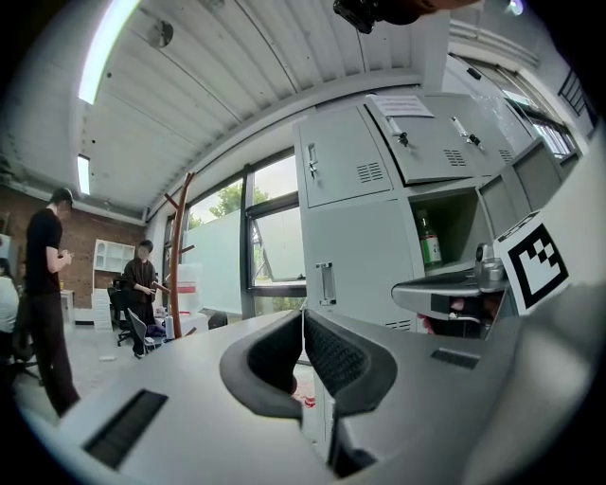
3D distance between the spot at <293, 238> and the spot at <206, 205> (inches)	67.1
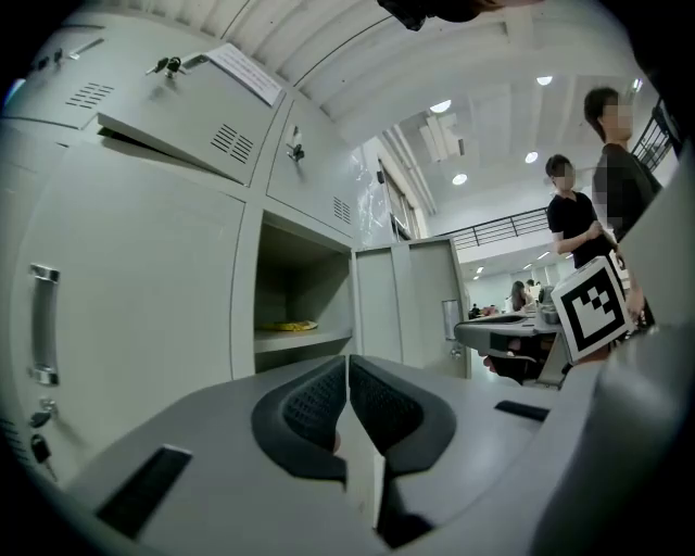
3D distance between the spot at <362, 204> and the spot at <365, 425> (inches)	28.9
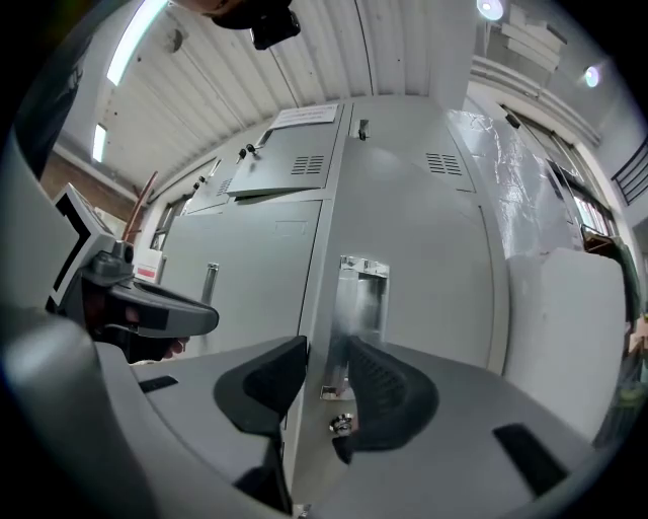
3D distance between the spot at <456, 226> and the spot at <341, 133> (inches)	14.2
